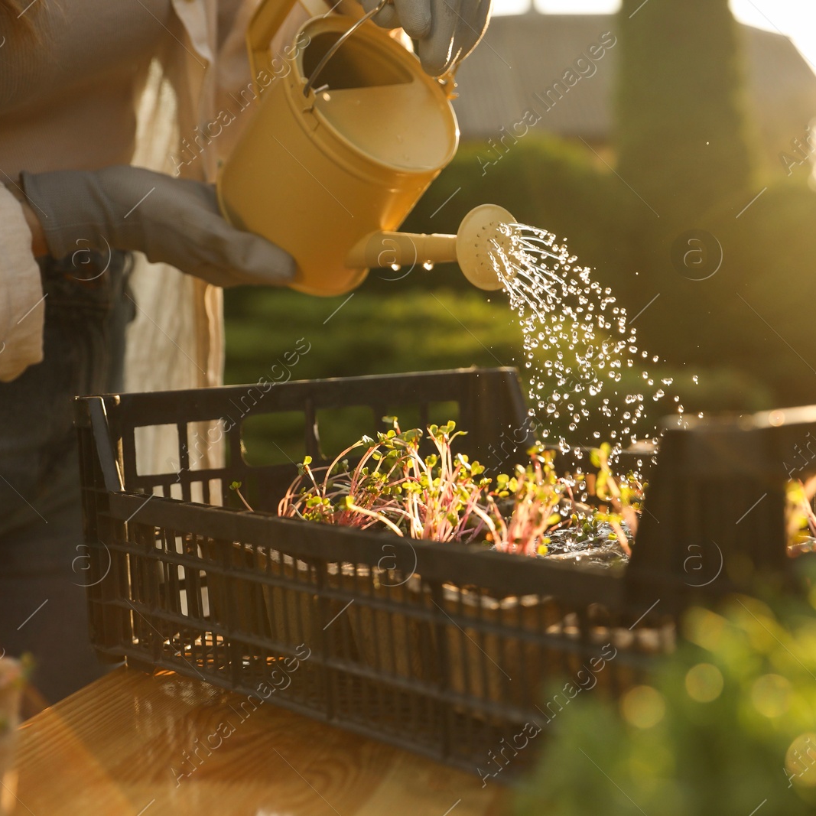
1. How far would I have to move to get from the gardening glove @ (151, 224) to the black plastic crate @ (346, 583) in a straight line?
Around 42.4 cm, point to point.
